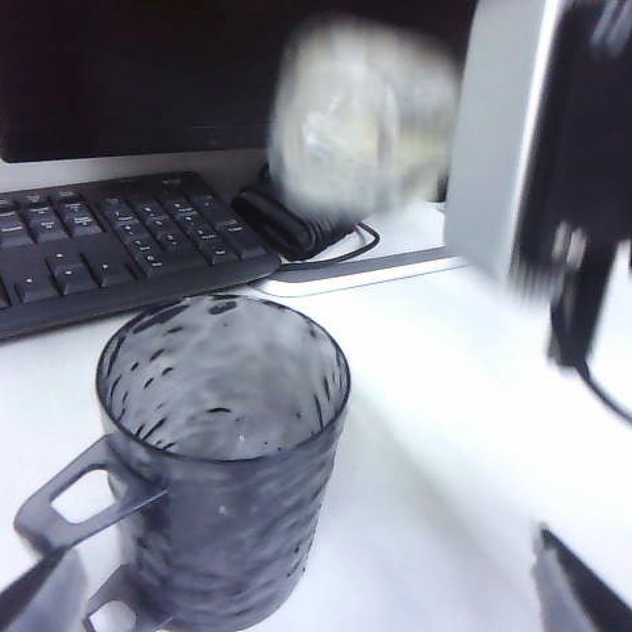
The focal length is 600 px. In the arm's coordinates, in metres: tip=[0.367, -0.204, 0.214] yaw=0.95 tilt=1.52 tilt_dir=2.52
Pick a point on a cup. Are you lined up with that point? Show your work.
Cup: pixel (224, 389)
Spot straight below the gripper: below the image
Gap right in the image: about -0.036 m
Gap up in the image: about 0.123 m
Image right, in the arm's axes = (cos(yaw), sin(yaw)) = (cos(0.95), sin(0.95)) = (0.582, 0.813)
Image up, in the arm's axes = (-sin(yaw), cos(yaw)) = (-0.813, 0.582)
Move = gap right * image right + gap up * image up = -0.036 * (0.582, 0.813) + 0.123 * (-0.813, 0.582) = (-0.121, 0.042) m
New position = tip + move = (0.367, -0.204) + (-0.121, 0.042) = (0.246, -0.162) m
Length of the move = sqrt((-0.121)^2 + 0.042^2) = 0.128 m
Lined up (within 0.02 m)? 0.128 >= 0.02, so no
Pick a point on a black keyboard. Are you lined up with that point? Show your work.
Black keyboard: pixel (33, 260)
Spot straight below the gripper: below the image
Gap right in the image: about -0.162 m
Gap up in the image: about 0.231 m
Image right, in the arm's axes = (cos(yaw), sin(yaw)) = (cos(0.95), sin(0.95)) = (0.582, 0.813)
Image up, in the arm's axes = (-sin(yaw), cos(yaw)) = (-0.813, 0.582)
Move = gap right * image right + gap up * image up = -0.162 * (0.582, 0.813) + 0.231 * (-0.813, 0.582) = (-0.282, 0.003) m
New position = tip + move = (0.367, -0.204) + (-0.282, 0.003) = (0.085, -0.201) m
Length of the move = sqrt((-0.282)^2 + 0.003^2) = 0.282 m
Lined up (within 0.02 m)? 0.282 >= 0.02, so no
